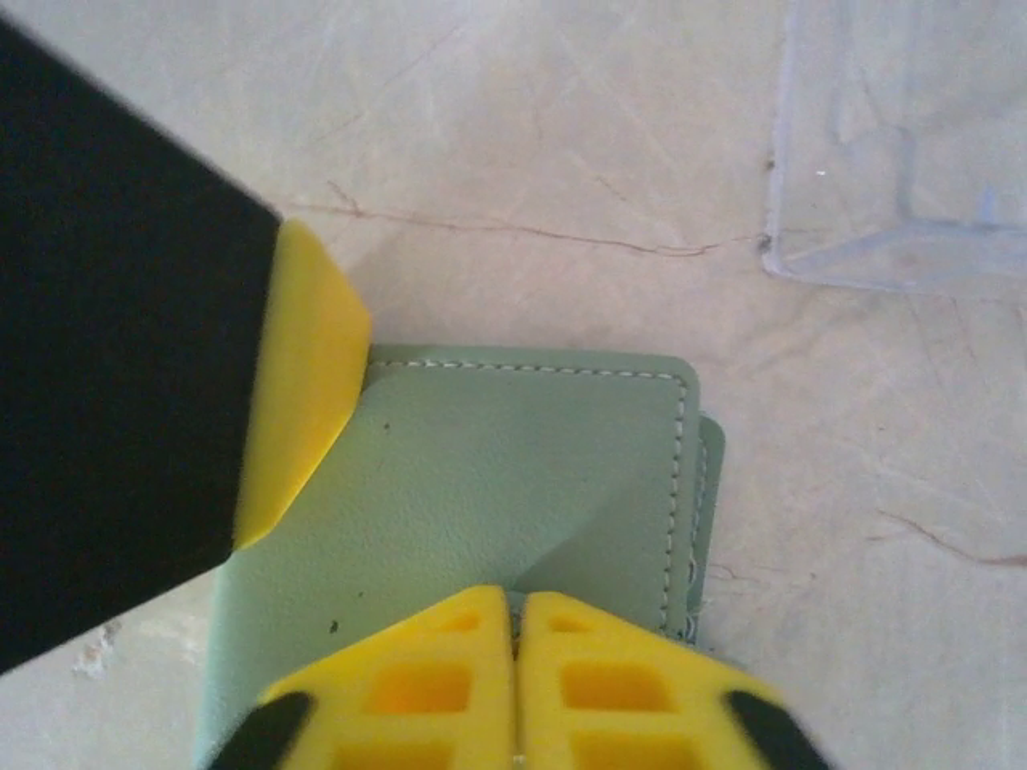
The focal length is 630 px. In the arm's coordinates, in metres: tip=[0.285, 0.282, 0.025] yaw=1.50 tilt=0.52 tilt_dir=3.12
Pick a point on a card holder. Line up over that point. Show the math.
Card holder: pixel (482, 482)
Spot straight below the gripper: (518, 595)
Error right in the picture ≈ -0.004 m
Error up in the picture ≈ 0.021 m
Picture right, in the arm's axes = (cos(yaw), sin(yaw)) = (cos(1.50), sin(1.50)) = (0.071, 0.997)
Picture up, in the arm's axes = (-sin(yaw), cos(yaw)) = (-0.997, 0.071)
Move = error right * picture right + error up * picture up = -0.004 * (0.071, 0.997) + 0.021 * (-0.997, 0.071) = (-0.021, -0.002) m
Goal = tip + move = (0.285, 0.282) + (-0.021, -0.002) = (0.264, 0.280) m
Distance to move = sqrt((-0.021)^2 + (-0.002)^2) = 0.021 m
Lined up already (within 0.02 m)? 0.021 >= 0.02, so no
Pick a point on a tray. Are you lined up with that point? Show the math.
Tray: pixel (899, 257)
Spot straight below the gripper: (518, 595)
Error right in the picture ≈ 0.065 m
Error up in the picture ≈ 0.057 m
Picture right, in the arm's axes = (cos(yaw), sin(yaw)) = (cos(1.50), sin(1.50)) = (0.071, 0.997)
Picture up, in the arm's axes = (-sin(yaw), cos(yaw)) = (-0.997, 0.071)
Move = error right * picture right + error up * picture up = 0.065 * (0.071, 0.997) + 0.057 * (-0.997, 0.071) = (-0.052, 0.069) m
Goal = tip + move = (0.285, 0.282) + (-0.052, 0.069) = (0.233, 0.351) m
Distance to move = sqrt((-0.052)^2 + 0.069^2) = 0.086 m
Lined up (within 0.02 m)? 0.086 >= 0.02, so no
